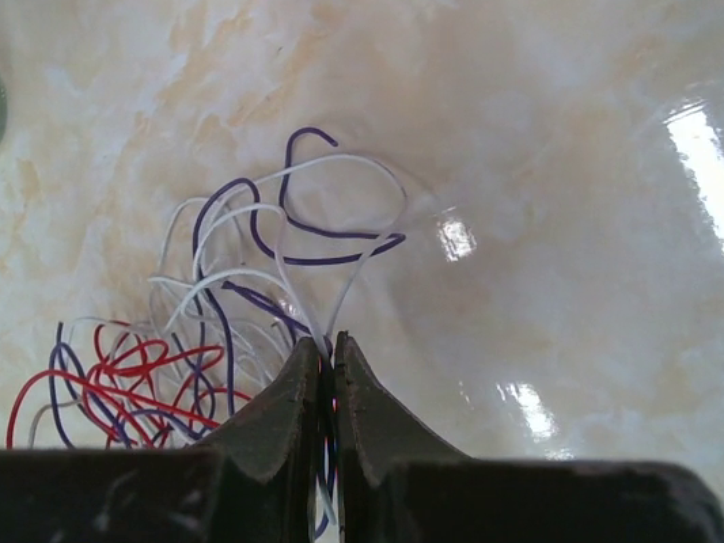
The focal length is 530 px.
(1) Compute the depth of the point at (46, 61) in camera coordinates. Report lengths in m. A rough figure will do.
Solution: Its depth is about 0.24 meters.
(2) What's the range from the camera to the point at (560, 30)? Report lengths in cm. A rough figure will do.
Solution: Estimated at 16 centimeters.
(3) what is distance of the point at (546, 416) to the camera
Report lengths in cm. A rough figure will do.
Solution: 18 centimeters, roughly.
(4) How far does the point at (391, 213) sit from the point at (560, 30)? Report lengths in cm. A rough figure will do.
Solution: My estimate is 8 centimeters.
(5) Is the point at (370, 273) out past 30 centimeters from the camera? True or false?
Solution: false
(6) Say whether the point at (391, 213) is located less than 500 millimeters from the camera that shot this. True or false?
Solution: true
